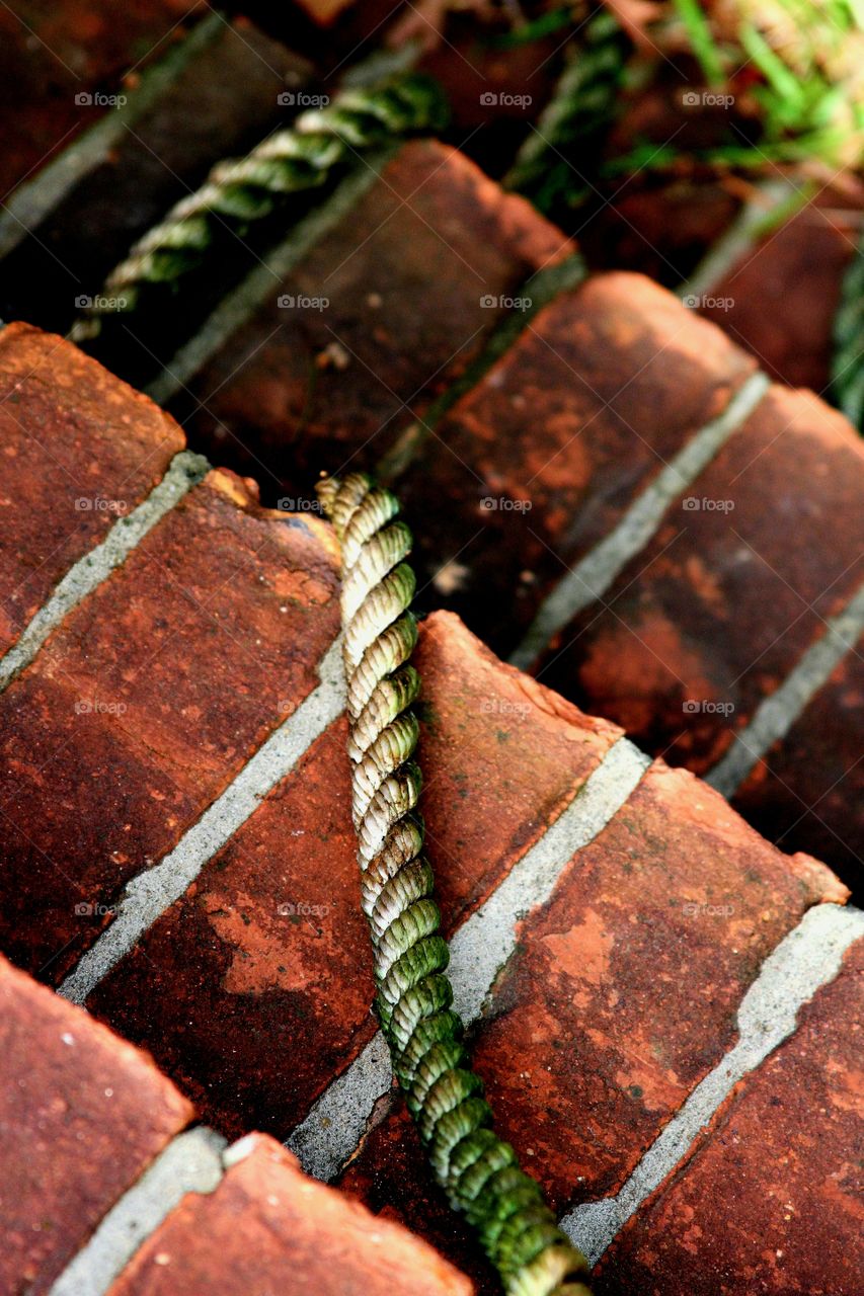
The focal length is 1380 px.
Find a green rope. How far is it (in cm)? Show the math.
Position in the image: (264, 185)
Edges: (70, 333), (428, 79)
Size in the image = sqrt((428 - 70)**2 + (333 - 79)**2) = 439 px
Actual size ~ 13.7 cm
Distance from the camera = focal length * actual size / size in the image = 1380 * 13.7 / 439 = 43.1 cm
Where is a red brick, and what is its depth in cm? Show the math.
Position in the image: (322, 962)
Edges: (166, 1067), (540, 690)
Size in the image = sqrt((540 - 166)**2 + (1067 - 690)**2) = 531 px
Actual size ~ 13.7 cm
Distance from the camera = focal length * actual size / size in the image = 1380 * 13.7 / 531 = 35.6 cm
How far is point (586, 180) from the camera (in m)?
0.52
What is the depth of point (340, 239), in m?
0.45
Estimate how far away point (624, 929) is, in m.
0.36
